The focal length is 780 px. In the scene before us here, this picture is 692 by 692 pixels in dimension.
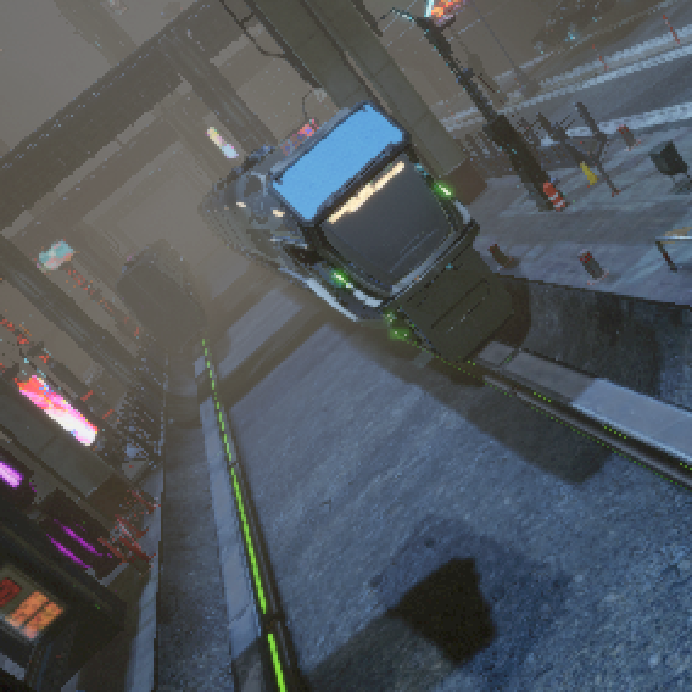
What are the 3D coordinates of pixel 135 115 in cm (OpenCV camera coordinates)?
(-1016, -1154, 4287)

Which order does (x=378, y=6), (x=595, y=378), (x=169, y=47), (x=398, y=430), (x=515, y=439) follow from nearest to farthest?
(x=595, y=378), (x=515, y=439), (x=398, y=430), (x=169, y=47), (x=378, y=6)

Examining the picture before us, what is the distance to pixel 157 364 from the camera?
138 ft

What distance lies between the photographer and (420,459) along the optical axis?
15595mm

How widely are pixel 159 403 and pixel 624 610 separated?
28604 mm

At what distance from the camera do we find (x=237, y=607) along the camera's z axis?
569 inches

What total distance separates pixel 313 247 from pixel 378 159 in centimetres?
213

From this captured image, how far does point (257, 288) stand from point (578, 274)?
132 ft

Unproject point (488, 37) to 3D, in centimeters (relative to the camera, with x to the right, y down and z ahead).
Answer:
(813, -1693, 4322)

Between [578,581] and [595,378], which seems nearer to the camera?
[578,581]

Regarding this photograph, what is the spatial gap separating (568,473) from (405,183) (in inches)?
299

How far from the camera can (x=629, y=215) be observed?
1465 centimetres

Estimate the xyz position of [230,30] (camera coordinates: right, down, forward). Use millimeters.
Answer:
(-5456, -16045, 42647)

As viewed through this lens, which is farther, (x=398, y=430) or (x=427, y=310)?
(x=398, y=430)

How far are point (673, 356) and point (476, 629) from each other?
491cm

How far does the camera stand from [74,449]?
2338 centimetres

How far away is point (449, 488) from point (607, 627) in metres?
5.46

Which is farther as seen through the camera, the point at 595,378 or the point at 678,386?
the point at 595,378

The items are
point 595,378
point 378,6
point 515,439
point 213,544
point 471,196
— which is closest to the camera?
point 595,378

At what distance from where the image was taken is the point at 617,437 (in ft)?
35.6

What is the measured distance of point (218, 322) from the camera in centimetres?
5301

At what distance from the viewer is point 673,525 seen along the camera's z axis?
8955 millimetres

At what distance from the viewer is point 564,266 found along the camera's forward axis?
15010mm
